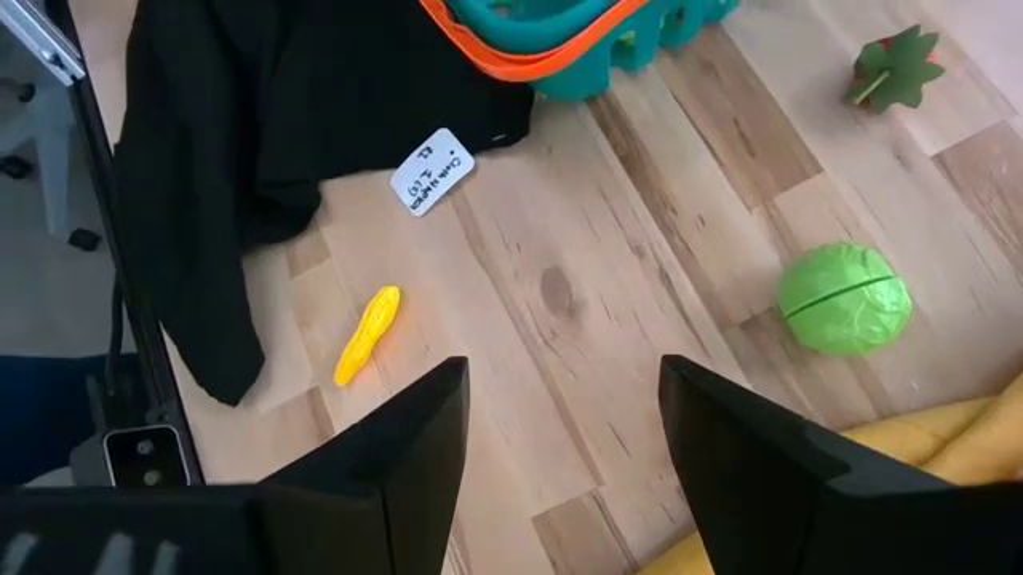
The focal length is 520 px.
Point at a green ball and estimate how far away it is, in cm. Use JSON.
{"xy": [844, 299], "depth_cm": 21.9}
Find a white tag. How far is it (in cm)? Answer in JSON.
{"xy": [432, 170], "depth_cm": 31.6}
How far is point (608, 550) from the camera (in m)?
0.26
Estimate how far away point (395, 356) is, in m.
0.30
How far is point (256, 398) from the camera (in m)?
0.32
